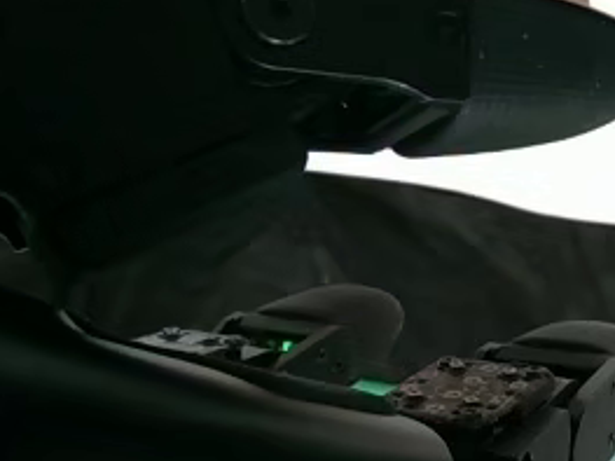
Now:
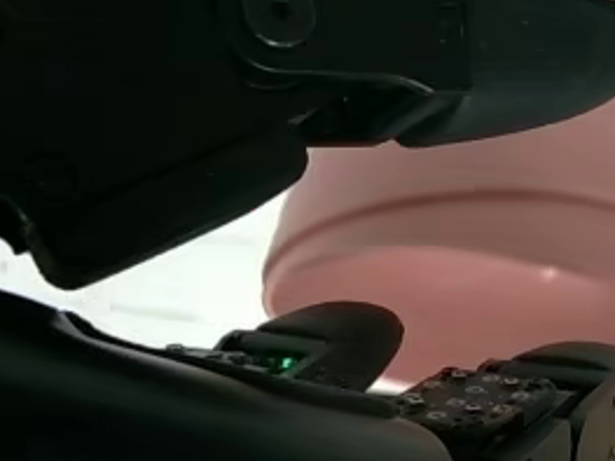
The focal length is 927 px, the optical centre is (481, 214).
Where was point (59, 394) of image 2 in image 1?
on the gripper
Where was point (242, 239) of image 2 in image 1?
out of view
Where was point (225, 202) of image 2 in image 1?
on the gripper
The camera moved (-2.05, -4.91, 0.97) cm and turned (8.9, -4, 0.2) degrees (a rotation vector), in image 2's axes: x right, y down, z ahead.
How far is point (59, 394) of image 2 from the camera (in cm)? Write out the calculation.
Match in image 1: it moves with the camera, so can't triangulate
Depth ≈ 6.0 cm
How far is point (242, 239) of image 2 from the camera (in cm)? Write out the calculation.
Match in image 1: out of view, so can't triangulate
Depth ≈ 36.5 cm
